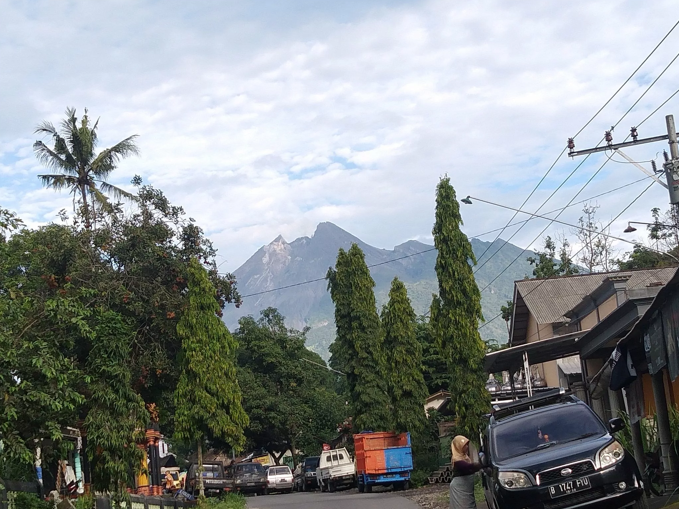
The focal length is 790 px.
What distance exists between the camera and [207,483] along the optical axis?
37228 millimetres

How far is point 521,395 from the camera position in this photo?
3653 centimetres

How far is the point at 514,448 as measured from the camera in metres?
11.4

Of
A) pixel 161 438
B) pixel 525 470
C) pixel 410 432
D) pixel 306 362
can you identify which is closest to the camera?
pixel 525 470

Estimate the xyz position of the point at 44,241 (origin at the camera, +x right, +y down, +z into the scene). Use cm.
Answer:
(-1037, -44, 2760)

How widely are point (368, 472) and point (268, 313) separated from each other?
44172mm

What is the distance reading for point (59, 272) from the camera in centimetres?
2722

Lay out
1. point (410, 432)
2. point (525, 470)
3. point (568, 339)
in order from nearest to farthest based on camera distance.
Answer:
point (525, 470)
point (568, 339)
point (410, 432)

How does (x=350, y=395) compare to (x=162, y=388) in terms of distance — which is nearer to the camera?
(x=162, y=388)

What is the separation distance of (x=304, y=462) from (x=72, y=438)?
78.9 ft

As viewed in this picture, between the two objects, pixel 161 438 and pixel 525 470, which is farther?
pixel 161 438

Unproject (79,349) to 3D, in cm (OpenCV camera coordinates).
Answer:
(-646, 237, 1957)

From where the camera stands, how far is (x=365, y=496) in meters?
29.0

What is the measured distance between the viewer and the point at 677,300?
10.8m

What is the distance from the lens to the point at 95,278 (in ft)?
86.4

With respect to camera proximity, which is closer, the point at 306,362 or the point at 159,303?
the point at 159,303

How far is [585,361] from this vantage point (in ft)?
77.5

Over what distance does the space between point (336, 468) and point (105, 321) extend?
22118 mm

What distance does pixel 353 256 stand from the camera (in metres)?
37.6

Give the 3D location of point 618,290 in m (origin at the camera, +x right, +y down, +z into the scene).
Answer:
(10.89, 1.40, 30.64)

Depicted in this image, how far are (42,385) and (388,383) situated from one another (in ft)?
78.1

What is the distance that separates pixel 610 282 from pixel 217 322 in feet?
52.8

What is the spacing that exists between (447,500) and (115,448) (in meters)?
9.91
